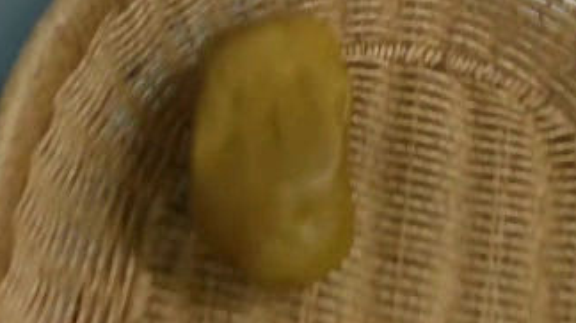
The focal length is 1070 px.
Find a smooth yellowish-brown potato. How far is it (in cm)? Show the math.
Position in the image: (272, 149)
Endpoints: (272, 16), (272, 288)
Size in the image = 288 - 16 = 272 px
True size ≈ 9.1 cm
Distance from the camera = focal length × true size / size in the image = 1070 × 9.1 / 272 = 35.8 cm
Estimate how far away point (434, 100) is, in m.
0.40
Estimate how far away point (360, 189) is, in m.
0.39
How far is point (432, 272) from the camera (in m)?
0.38
